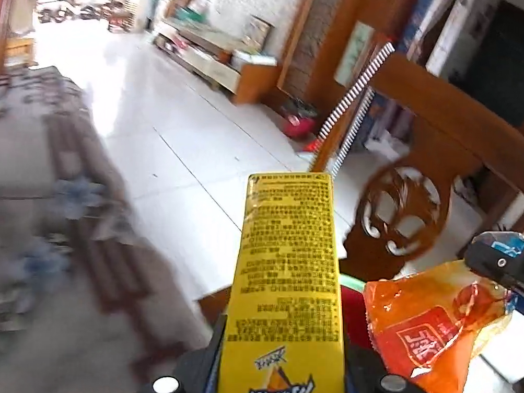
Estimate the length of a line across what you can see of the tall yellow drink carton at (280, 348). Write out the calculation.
True size ≈ 3.7 cm
Endpoints: (219, 347), (343, 350)
Size in pixels = √((343 − 219)² + (350 − 347)²) = 124 px
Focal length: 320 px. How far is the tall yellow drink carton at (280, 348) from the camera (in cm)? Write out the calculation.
Distance = focal length × true size ÷ size in pixels = 320 × 3.7 ÷ 124 = 9.5 cm
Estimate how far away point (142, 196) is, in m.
1.40
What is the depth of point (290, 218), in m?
0.12
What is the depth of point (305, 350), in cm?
9.0
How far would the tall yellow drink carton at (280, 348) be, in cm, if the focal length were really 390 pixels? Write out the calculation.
Distance = focal length × true size ÷ size in pixels = 390 × 3.7 ÷ 124 = 11.6 cm
